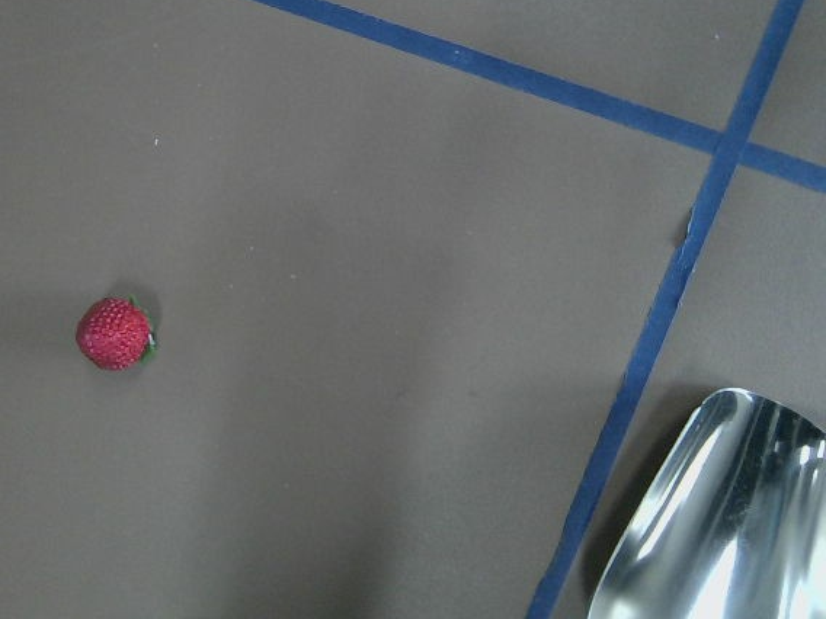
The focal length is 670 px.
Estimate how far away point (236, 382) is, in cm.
31.3
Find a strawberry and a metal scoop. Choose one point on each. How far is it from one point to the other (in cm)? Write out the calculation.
Strawberry: at (114, 334), depth ≈ 29.4 cm
Metal scoop: at (710, 518), depth ≈ 27.7 cm
Gap in the image plane ≈ 26.3 cm
Depth gap = 29.4 - 27.7 = 1.7 cm
Distance = sqrt(gap in the image plane^2 + depth gap^2) = sqrt(26.3^2 + 1.7^2) = 26.4 cm
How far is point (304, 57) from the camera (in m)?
0.302
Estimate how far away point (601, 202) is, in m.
0.288
